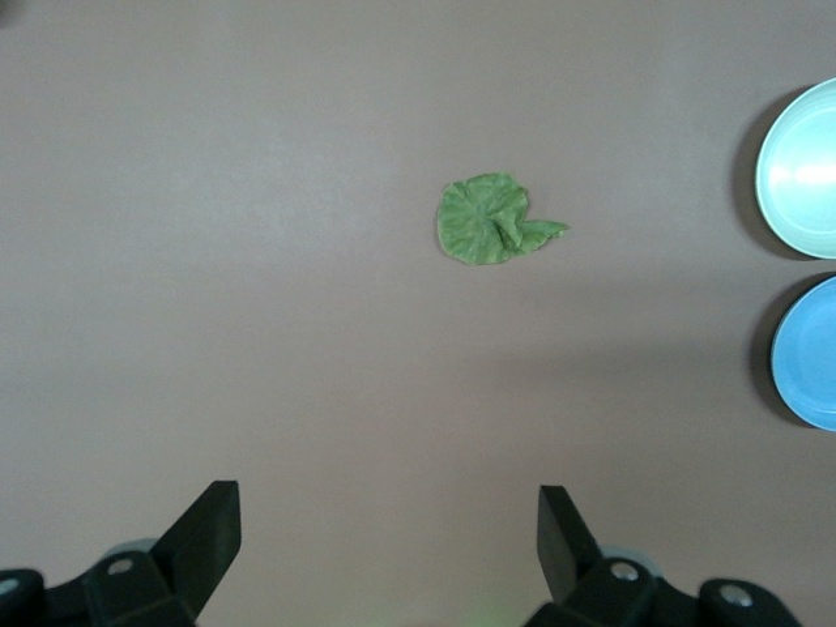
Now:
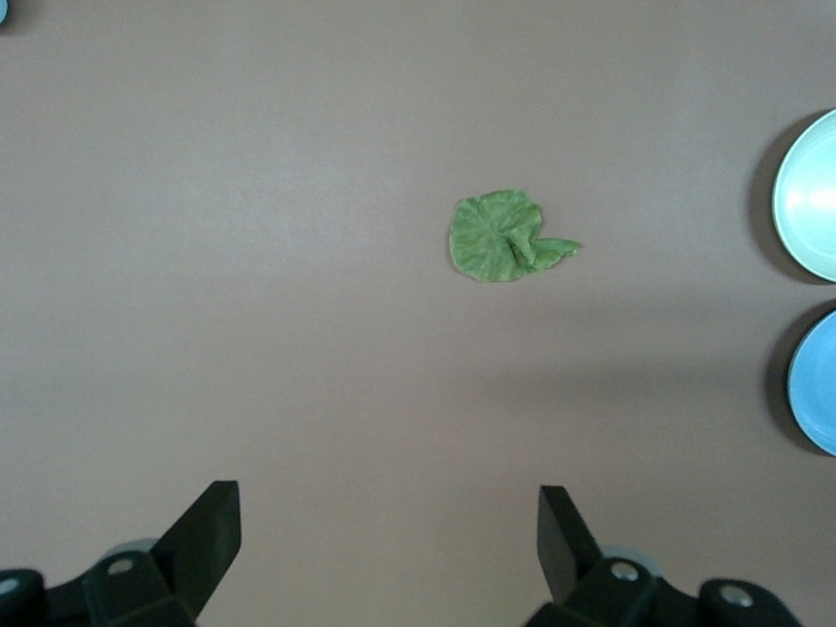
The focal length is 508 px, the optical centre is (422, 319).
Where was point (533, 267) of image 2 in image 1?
[520, 249]
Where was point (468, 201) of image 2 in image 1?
[455, 185]
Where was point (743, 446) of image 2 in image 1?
[729, 420]
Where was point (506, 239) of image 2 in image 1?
[493, 222]
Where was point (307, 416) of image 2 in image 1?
[303, 400]
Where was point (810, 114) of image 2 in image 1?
[792, 90]
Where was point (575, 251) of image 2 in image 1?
[561, 232]
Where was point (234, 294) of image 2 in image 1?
[227, 283]
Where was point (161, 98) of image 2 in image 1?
[148, 89]
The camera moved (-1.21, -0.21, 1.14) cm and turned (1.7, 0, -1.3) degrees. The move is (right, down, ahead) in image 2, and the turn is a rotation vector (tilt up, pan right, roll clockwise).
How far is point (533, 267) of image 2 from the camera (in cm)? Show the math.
Same point in image 1: (520, 249)
Lens distortion: small
With the camera's turn undone = (520, 249) rotated by (-1.7, 0, 1.3) degrees = (521, 267)
Shift in x = 521 − 533 = -12 px
Pixels from centre = 521 − 422 = 99 px
Depth = (focal length × move right − pixels from centre × move ahead) ÷ shift = (508 × (-1.21) − 99 × 1.14) ÷ (-12) = (-614.68 − 112.86) ÷ (-12) = -727.54 ÷ (-12) = 60.6 cm
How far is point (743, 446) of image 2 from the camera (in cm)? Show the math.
Same point in image 1: (729, 420)
Lens distortion: small
With the camera's turn undone = (729, 420) rotated by (-1.7, 0, 1.3) degrees = (728, 443)
Shift in x = 728 − 743 = -15 px
Pixels from centre = 728 − 422 = 306 px
Depth = (focal length × move right − pixels from centre × move ahead) ÷ shift = (508 × (-1.21) − 306 × 1.14) ÷ (-15) = (-614.68 − 348.84) ÷ (-15) = -963.52 ÷ (-15) = 64.2 cm
